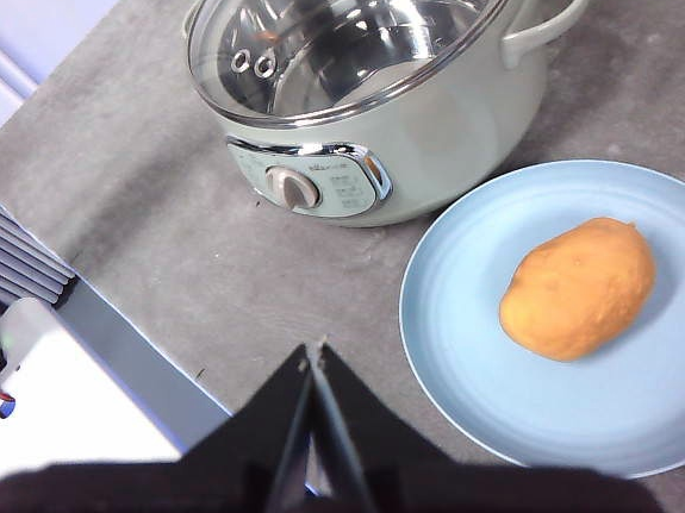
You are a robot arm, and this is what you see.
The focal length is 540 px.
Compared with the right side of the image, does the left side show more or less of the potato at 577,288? less
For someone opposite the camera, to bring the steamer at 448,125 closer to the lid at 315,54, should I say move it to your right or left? right
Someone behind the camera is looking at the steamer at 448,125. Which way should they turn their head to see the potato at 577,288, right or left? right
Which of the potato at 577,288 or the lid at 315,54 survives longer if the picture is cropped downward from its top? the potato
